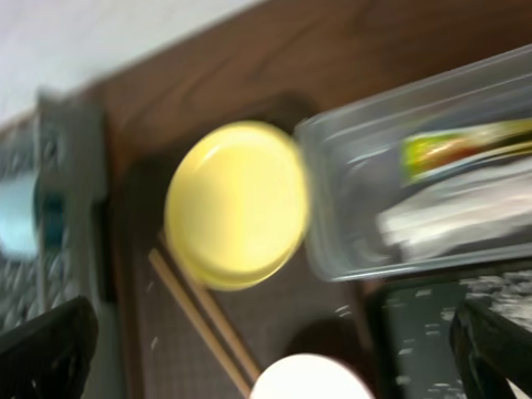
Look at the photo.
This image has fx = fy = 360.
Query: In this wrist-cam shot, is the yellow plate at (x=236, y=212) on the left or the right side of the fingers?
Result: left
Query: Along the viewing direction, how far away is the yellow plate at (x=236, y=212)? Roughly is fine.
Result: approximately 423 mm
